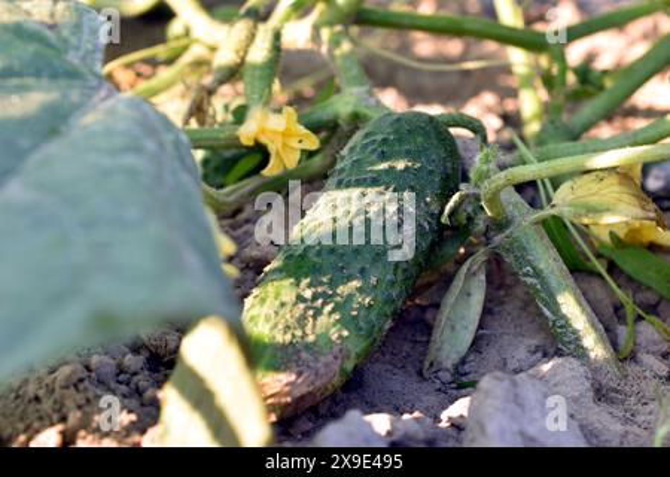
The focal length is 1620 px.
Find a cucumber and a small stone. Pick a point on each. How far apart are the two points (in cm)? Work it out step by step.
Cucumber: pixel (347, 279), depth ≈ 52.0 cm
Small stone: pixel (515, 415), depth ≈ 46.2 cm
Offset in the image plane ≈ 6.0 cm
Depth offset = 52.0 − 46.2 = 5.8 cm
Total distance = √(offset in the image plane² + depth offset²) = √(6.0² + 5.8²) = 8.3 cm
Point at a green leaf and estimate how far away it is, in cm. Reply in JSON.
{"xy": [212, 394], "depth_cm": 44.7}
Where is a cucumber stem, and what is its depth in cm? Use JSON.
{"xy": [451, 27], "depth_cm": 68.0}
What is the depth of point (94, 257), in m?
0.38
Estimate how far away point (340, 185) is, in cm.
55.6
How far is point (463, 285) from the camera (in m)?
0.57
